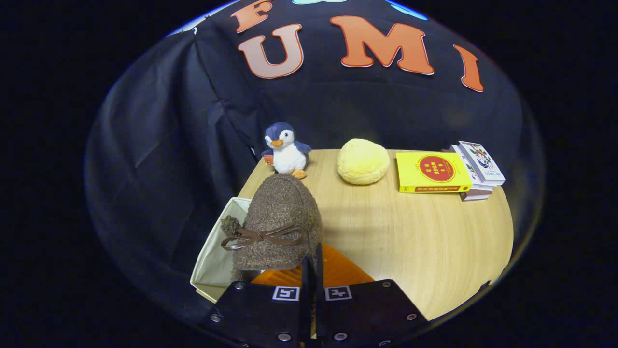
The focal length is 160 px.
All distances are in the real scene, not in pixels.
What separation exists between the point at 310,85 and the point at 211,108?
0.513m

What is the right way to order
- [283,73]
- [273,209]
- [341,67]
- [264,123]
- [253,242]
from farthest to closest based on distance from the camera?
[264,123]
[283,73]
[341,67]
[273,209]
[253,242]

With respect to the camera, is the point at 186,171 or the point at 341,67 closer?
the point at 341,67

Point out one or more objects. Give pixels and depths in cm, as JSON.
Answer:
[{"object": "brown fuzzy shoe", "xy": [277, 222], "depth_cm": 13.4}, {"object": "open storage box", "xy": [212, 263], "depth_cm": 24.6}, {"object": "worktop", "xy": [410, 237], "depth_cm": 33.1}, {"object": "penguin toy", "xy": [286, 151], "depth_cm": 51.3}]

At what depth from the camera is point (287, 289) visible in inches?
2.56

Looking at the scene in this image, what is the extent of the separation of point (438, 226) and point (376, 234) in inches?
7.38

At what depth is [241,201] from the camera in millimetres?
332

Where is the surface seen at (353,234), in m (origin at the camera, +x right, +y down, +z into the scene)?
(0.104, 0.164, 0.386)

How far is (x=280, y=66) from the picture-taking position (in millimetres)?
462

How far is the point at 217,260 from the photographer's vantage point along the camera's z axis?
262 mm

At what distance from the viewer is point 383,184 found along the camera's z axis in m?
0.470

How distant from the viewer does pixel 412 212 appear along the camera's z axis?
37.6 cm

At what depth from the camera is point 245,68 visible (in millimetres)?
483

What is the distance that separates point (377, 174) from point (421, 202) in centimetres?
16.8

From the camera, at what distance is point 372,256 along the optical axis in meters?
0.329

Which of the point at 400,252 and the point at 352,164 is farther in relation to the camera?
the point at 352,164

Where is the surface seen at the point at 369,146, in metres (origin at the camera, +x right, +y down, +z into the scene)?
(0.168, -0.116, 0.448)

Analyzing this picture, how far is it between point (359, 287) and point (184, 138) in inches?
34.22
